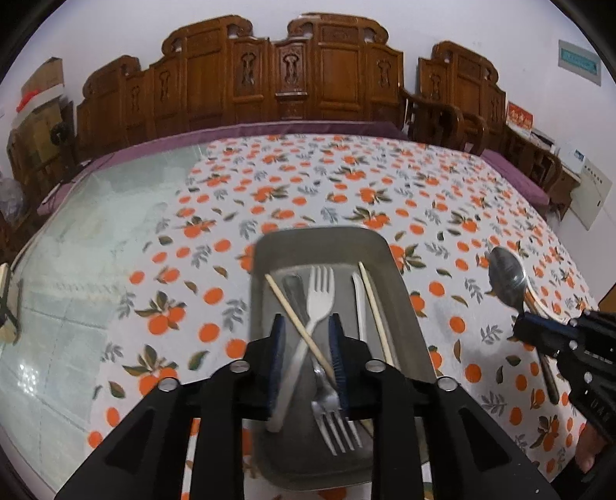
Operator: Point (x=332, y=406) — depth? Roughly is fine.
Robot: 0.16 meters.
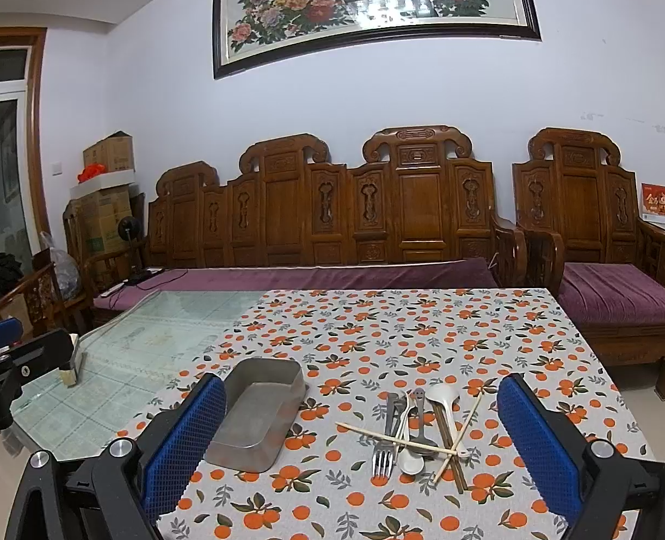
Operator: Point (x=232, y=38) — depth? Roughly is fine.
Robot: 1.60 meters.
